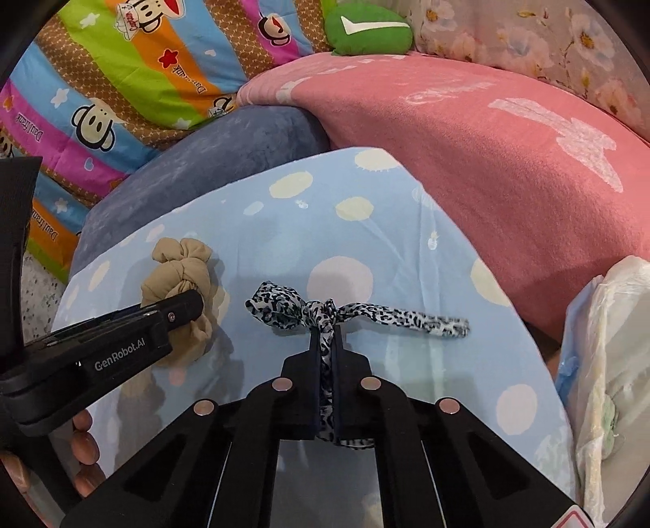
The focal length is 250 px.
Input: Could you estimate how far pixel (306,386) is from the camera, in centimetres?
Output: 8.1
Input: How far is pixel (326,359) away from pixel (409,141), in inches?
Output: 12.6
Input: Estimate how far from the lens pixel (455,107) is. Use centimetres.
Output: 23.5
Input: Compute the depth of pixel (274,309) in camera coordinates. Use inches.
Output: 5.3
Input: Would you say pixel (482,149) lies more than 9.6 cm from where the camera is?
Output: Yes.
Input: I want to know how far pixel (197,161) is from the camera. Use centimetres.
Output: 45.1
